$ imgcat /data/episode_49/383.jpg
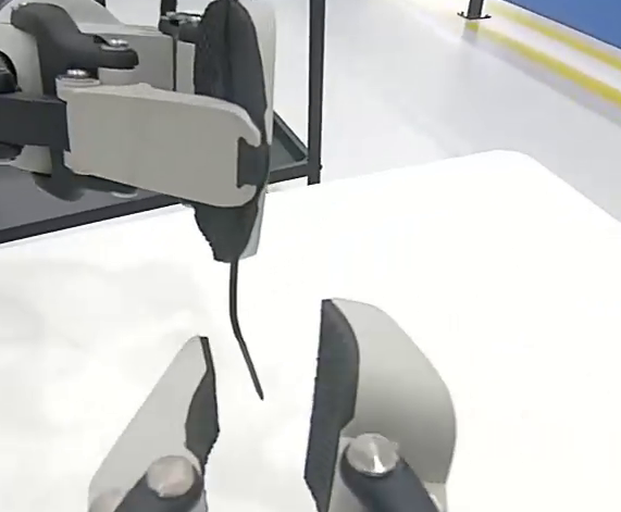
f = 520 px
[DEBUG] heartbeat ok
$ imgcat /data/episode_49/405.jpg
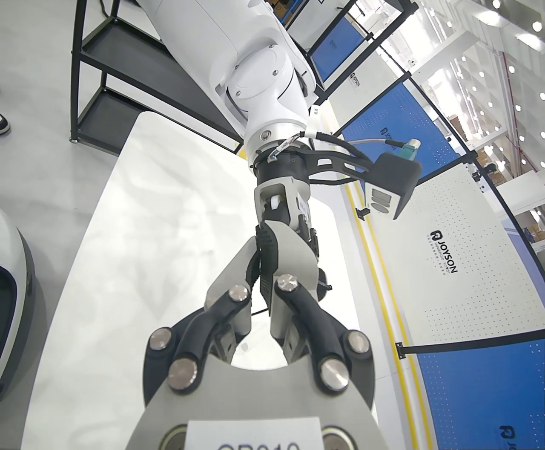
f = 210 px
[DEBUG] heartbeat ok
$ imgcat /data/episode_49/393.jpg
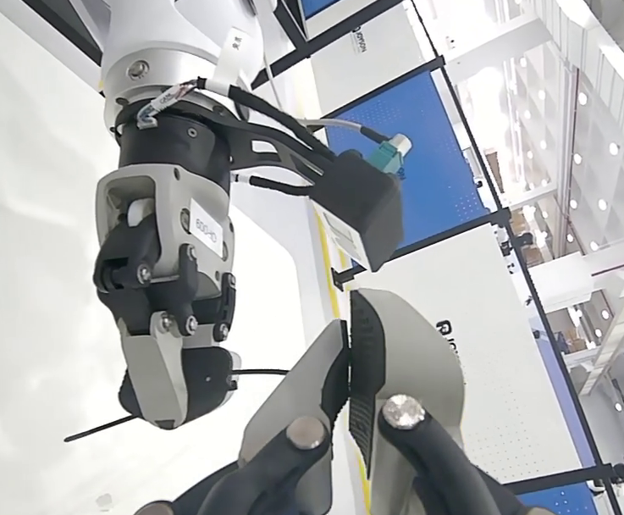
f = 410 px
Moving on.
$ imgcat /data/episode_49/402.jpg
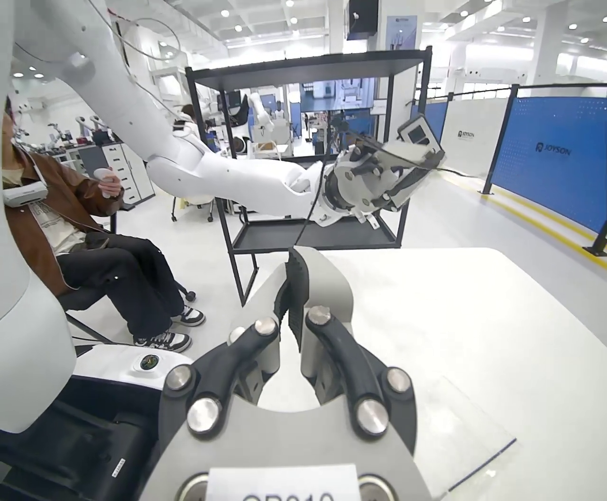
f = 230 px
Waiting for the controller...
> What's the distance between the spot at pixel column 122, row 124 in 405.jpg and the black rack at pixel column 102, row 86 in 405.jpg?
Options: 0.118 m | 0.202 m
0.202 m
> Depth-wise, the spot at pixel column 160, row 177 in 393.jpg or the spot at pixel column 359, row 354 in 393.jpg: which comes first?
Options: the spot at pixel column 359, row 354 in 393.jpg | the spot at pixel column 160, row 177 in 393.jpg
the spot at pixel column 359, row 354 in 393.jpg
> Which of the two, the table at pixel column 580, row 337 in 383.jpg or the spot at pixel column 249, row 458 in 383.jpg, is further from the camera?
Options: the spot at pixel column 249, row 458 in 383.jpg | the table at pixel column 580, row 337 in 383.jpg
the table at pixel column 580, row 337 in 383.jpg
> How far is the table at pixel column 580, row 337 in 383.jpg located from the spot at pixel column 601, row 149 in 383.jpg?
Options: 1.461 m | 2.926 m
1.461 m
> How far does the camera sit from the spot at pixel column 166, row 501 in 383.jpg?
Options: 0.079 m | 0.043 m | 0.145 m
0.079 m
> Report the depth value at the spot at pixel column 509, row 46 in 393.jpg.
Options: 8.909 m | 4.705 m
4.705 m
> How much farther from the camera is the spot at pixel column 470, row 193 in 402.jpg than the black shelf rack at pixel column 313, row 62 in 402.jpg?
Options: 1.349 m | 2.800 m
1.349 m
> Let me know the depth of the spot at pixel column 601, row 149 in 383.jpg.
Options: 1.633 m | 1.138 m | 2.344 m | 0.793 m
1.633 m
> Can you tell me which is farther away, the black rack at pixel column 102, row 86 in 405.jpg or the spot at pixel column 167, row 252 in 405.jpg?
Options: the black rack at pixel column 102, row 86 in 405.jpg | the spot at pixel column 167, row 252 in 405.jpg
the black rack at pixel column 102, row 86 in 405.jpg
